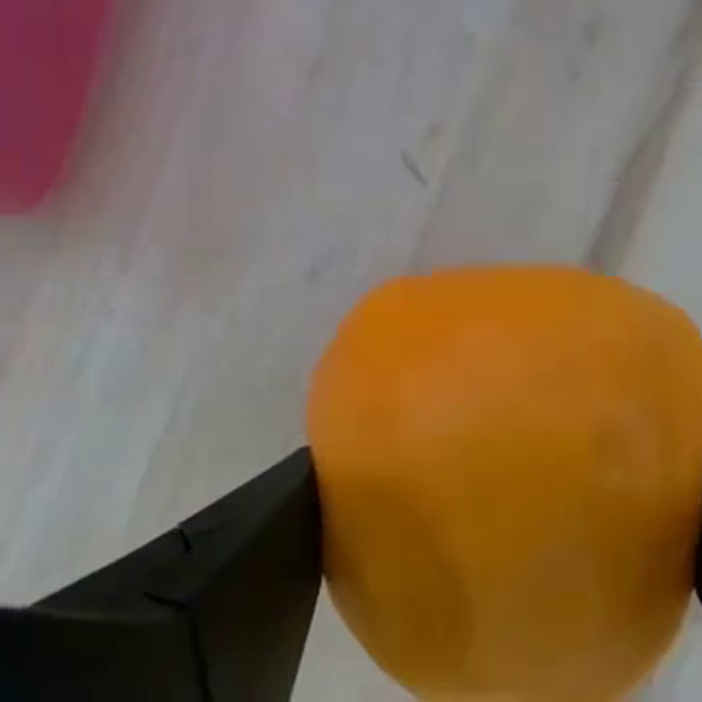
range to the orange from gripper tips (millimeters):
24
